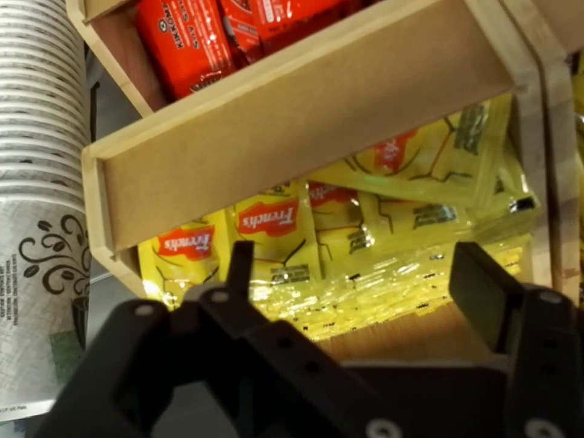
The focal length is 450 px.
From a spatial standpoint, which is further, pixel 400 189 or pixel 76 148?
pixel 76 148

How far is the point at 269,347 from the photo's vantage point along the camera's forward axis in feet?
0.303

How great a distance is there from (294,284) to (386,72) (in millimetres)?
87

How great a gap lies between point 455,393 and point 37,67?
0.329 metres

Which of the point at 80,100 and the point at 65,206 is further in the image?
the point at 80,100

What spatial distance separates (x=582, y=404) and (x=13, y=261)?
0.260 m

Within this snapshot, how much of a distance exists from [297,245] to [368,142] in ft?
0.159

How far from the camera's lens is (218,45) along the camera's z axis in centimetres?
25.5

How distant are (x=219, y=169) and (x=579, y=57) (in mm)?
143

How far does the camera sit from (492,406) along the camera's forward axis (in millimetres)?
86

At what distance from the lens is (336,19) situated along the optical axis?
24.2cm

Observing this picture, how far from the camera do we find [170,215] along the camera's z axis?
177 mm

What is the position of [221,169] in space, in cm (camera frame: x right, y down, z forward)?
(-2.8, -1.9, 17.4)

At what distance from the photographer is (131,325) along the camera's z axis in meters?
0.104

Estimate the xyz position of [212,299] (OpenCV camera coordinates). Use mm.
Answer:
(-21, 21, 117)

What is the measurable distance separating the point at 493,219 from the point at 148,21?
0.731ft

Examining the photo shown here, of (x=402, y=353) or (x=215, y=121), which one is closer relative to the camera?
(x=215, y=121)

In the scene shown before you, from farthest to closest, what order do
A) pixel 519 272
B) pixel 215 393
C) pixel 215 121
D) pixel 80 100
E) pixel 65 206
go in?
pixel 80 100 → pixel 65 206 → pixel 519 272 → pixel 215 121 → pixel 215 393

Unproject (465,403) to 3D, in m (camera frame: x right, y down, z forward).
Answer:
(0.033, 0.036, 0.088)

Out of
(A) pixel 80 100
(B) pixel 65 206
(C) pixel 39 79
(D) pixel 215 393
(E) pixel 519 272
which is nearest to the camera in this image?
(D) pixel 215 393

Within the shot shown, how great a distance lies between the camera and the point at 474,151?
16.3 centimetres

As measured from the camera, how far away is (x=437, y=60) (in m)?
0.155

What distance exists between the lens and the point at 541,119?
150 millimetres
